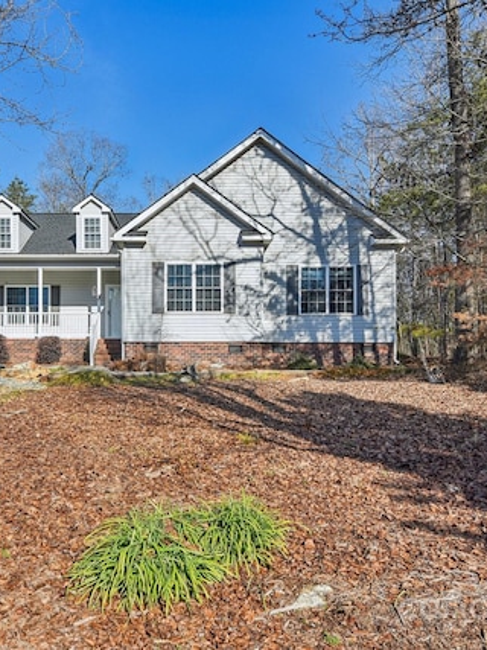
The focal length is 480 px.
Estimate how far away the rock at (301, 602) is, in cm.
272.1
